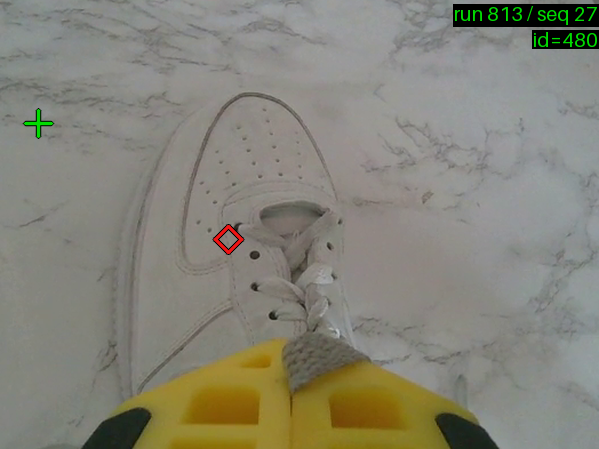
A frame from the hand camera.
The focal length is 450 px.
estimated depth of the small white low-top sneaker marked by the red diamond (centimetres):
17.5
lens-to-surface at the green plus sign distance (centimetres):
21.9
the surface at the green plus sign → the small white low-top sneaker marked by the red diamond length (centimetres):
12.5
